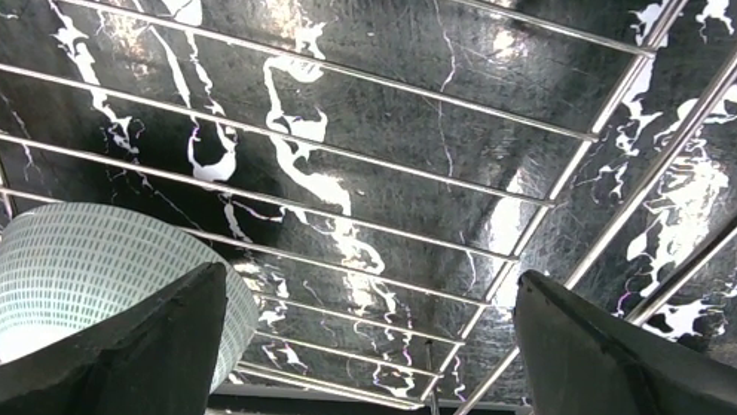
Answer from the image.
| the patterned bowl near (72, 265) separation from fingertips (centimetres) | 12.0 |
